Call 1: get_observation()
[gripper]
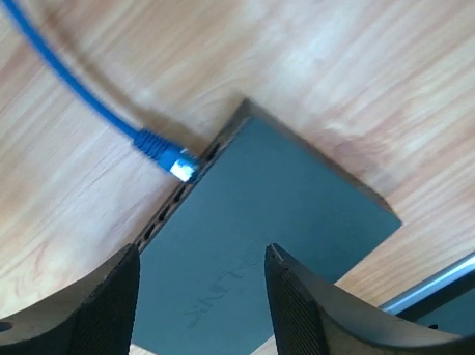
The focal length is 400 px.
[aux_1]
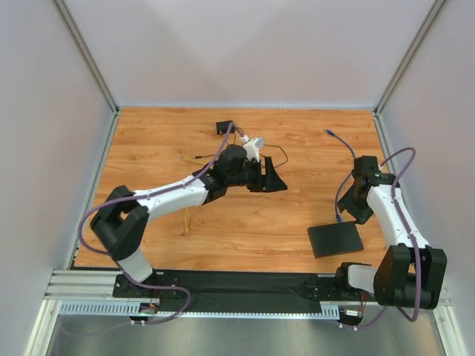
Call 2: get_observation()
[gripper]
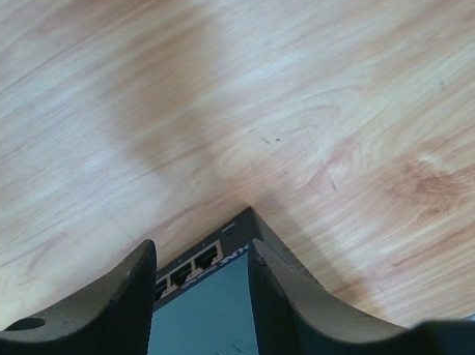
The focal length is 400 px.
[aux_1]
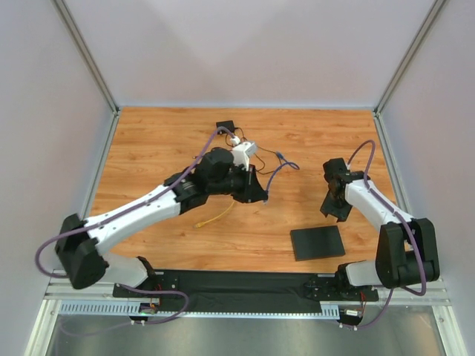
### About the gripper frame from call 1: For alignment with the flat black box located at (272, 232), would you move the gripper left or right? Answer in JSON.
{"estimate": "right"}

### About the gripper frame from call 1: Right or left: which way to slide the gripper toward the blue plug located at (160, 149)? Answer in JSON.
{"estimate": "left"}

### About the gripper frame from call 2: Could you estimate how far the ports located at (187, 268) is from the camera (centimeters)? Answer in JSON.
{"estimate_cm": 18.4}

